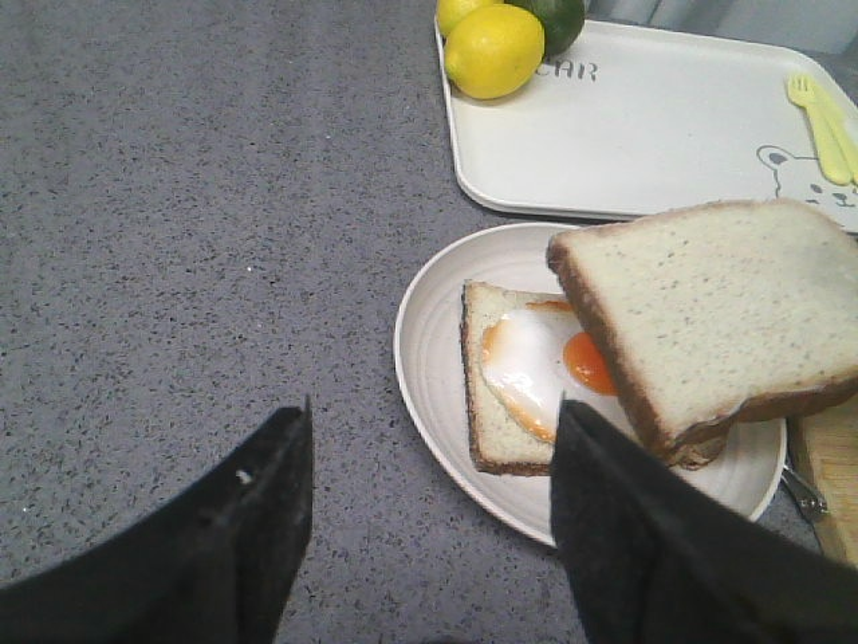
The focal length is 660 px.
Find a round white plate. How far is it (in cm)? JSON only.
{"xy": [504, 255], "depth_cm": 38.7}
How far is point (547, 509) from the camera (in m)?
0.296
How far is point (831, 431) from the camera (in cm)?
34.0
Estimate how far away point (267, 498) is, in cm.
8.7
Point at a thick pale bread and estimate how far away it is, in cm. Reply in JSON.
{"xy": [716, 307], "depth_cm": 28.6}
